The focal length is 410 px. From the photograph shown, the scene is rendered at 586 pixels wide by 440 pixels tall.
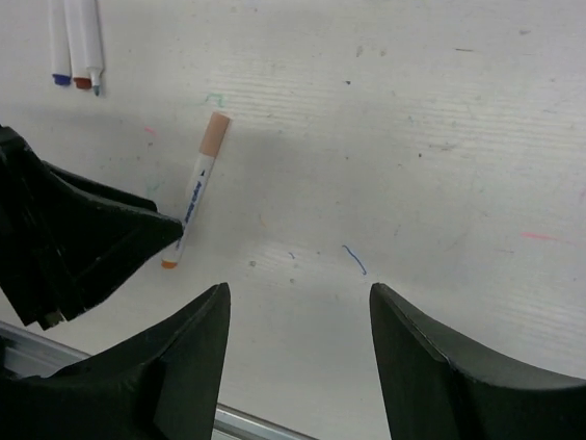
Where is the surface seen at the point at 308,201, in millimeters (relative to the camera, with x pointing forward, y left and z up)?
(277, -10, 13)

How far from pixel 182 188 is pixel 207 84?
78mm

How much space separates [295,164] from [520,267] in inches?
6.04

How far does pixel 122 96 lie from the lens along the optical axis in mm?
322

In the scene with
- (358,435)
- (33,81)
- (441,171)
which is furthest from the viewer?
(33,81)

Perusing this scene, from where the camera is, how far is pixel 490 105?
9.27 inches

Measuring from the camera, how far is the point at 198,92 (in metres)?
0.299

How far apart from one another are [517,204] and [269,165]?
15.8 cm

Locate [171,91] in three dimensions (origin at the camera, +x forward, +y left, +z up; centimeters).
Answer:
(30.7, 9.1, 9.6)

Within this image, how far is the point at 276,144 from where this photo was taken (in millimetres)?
282

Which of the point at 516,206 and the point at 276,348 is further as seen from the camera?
the point at 276,348

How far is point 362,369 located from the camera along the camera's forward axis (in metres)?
0.273

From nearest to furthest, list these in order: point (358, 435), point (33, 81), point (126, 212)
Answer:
point (126, 212), point (358, 435), point (33, 81)

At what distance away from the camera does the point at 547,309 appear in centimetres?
23.3

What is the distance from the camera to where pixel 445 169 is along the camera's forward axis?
24.6 cm

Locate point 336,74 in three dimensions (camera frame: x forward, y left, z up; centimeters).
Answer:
(26.5, -2.8, 9.5)

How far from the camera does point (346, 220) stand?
0.269 meters

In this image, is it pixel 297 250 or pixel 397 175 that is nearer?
pixel 397 175

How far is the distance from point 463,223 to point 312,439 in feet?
0.605

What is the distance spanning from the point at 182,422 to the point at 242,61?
0.827ft

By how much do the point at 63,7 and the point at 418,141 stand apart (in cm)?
29.6

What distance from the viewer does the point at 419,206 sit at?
0.253 meters

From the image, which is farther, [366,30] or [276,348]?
[276,348]
